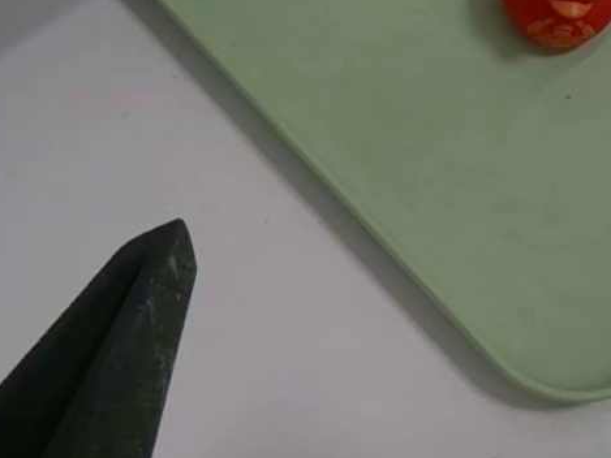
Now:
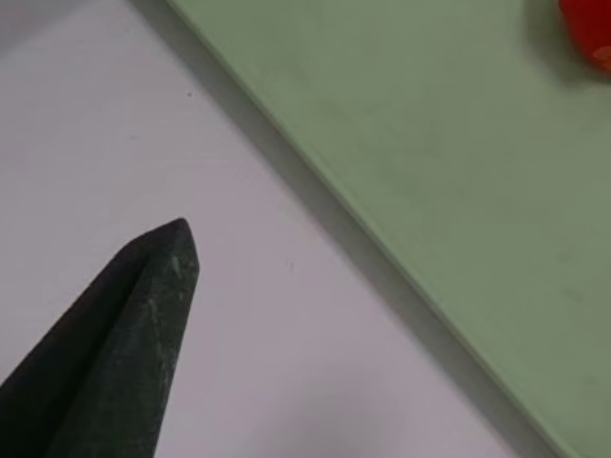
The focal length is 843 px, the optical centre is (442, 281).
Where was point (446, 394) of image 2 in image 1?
[406, 326]
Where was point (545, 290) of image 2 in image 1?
[490, 235]
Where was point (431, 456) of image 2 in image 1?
[394, 379]
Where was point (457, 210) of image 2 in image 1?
[412, 168]
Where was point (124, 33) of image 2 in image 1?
[117, 26]
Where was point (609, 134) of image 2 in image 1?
[545, 99]
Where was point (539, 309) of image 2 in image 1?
[486, 250]
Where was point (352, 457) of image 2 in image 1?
[325, 381]
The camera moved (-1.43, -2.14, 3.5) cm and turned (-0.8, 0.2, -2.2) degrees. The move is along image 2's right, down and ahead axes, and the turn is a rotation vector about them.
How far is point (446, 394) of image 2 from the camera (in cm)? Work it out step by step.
In image 1: (406, 326)
Lens distortion: small
Without the rotation = (406, 326) rotated by (0.8, -0.2, 2.2) degrees = (402, 313)
Shift in y = 313 - 394 = -81 px
Pixels from centre = 313 - 281 = 32 px
Depth = (focal length × move down - pixels from centre × move ahead) / shift = (843 × (-2.14) - 32 × 3.5) / (-81) = (-1804.02 - 112) / (-81) = -1916.02 / (-81) = 23.7 cm
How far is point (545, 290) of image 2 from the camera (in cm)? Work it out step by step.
In image 1: (490, 235)
Lens distortion: small
Without the rotation = (490, 235) rotated by (0.8, -0.2, 2.2) degrees = (489, 225)
Shift in y = 225 - 290 = -65 px
Pixels from centre = 225 - 281 = -56 px
Depth = (focal length × move down - pixels from centre × move ahead) / shift = (843 × (-2.14) - (-56) × 3.5) / (-65) = (-1804.02 - (-196)) / (-65) = -1608.02 / (-65) = 24.7 cm
